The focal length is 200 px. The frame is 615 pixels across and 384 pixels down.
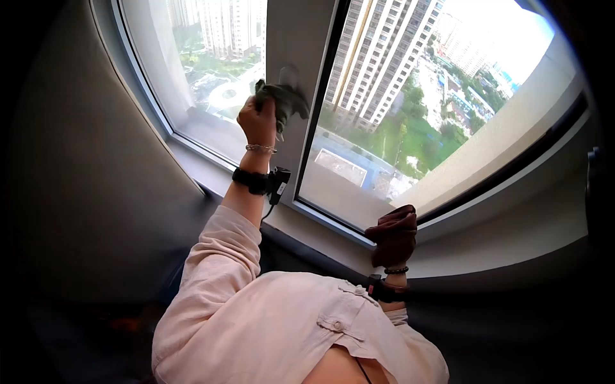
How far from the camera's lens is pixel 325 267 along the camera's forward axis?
1.081 metres

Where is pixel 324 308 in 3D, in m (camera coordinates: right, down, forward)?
(0.029, 0.145, 0.229)

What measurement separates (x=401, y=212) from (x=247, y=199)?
0.338 metres

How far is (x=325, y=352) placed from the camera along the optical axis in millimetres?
171

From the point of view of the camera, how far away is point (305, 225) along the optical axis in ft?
2.754

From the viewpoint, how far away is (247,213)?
12.53 inches

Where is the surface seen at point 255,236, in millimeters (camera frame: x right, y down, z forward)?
(-80, 65, 328)

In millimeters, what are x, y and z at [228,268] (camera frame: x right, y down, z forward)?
(-99, 94, 241)

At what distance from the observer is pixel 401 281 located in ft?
1.183

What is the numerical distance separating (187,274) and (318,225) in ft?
2.061

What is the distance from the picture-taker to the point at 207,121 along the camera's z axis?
100.2 centimetres

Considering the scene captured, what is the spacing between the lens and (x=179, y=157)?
2.862 ft

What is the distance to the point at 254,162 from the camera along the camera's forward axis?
314 millimetres

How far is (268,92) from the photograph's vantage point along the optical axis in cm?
28.7
